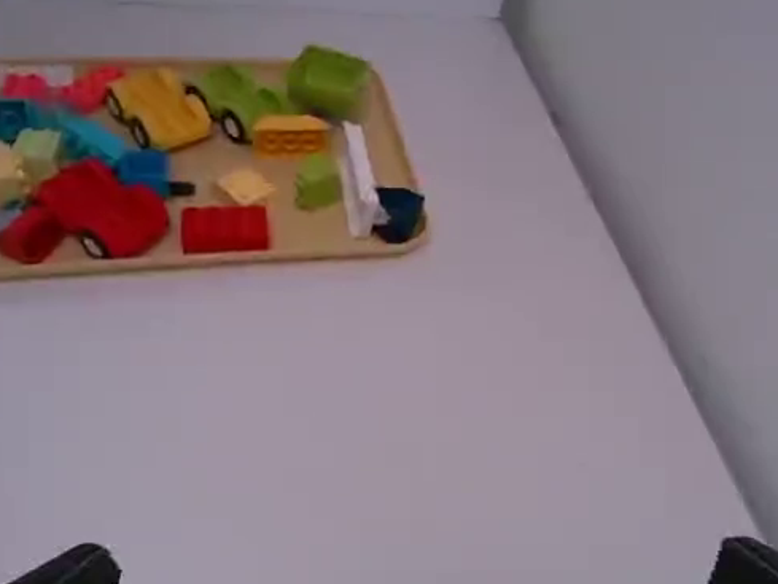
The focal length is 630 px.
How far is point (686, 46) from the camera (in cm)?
48.6
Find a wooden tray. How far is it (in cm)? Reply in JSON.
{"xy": [306, 236], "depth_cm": 50.1}
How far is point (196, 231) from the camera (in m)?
0.461
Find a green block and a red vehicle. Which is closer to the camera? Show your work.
Green block: at (320, 188), depth ~ 50.7 cm
Red vehicle: at (115, 220), depth ~ 44.6 cm
Compare the depths: 44.6 < 50.7
Closer to the camera: red vehicle
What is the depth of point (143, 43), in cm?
63.4
